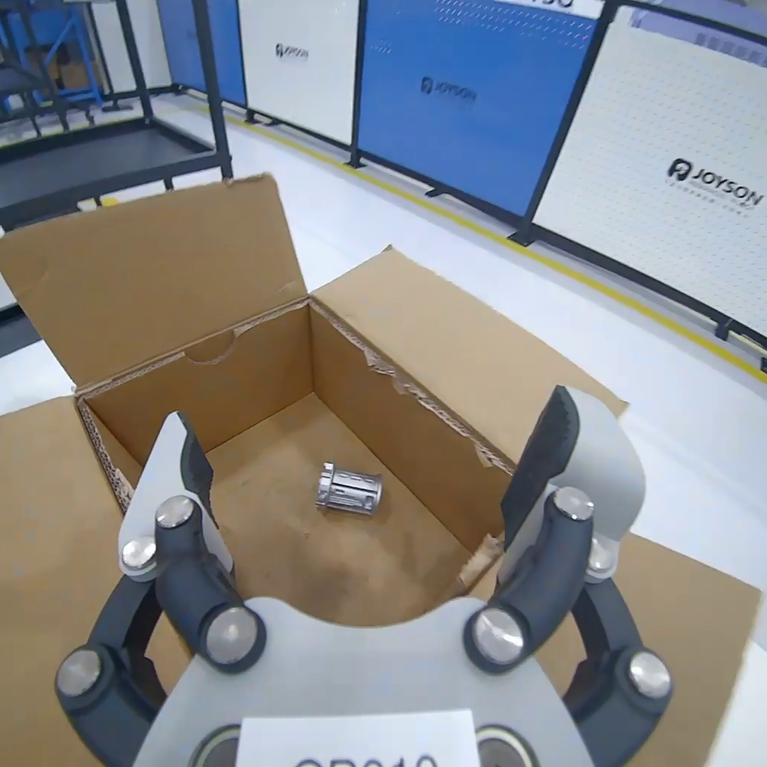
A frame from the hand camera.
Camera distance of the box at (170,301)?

About 0.306 m from the camera.

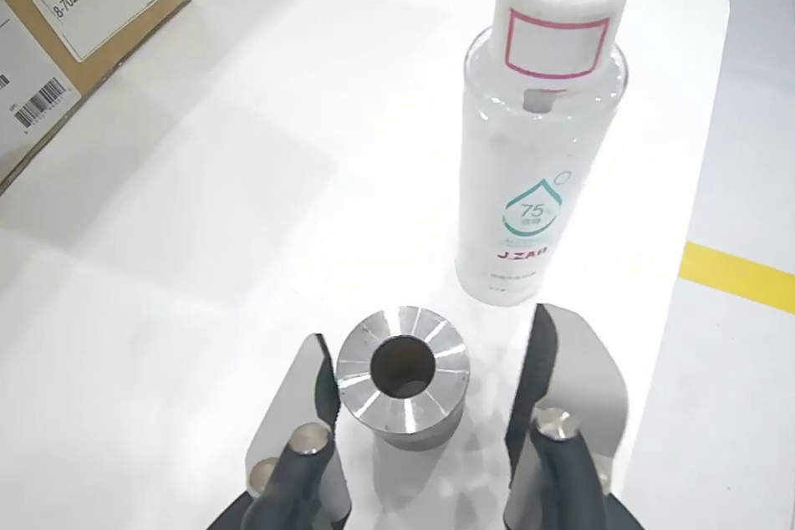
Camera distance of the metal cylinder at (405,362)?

About 0.116 m from the camera.

